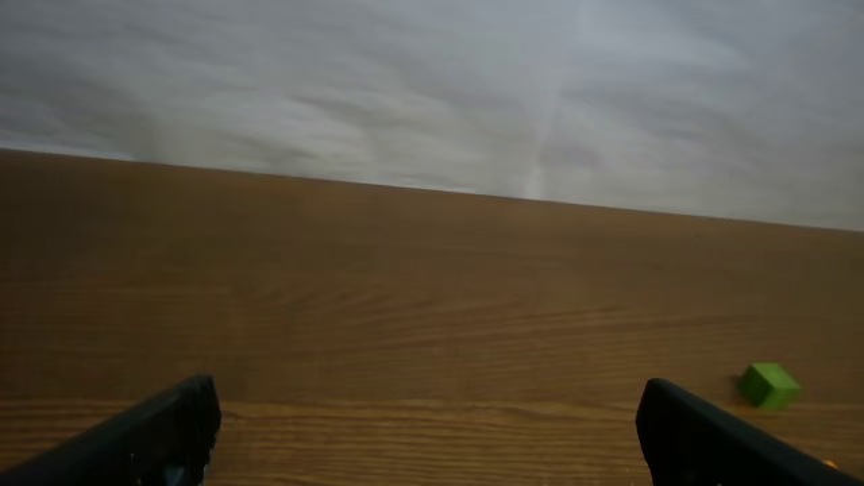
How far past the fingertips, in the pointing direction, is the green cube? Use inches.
7.9
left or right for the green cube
right
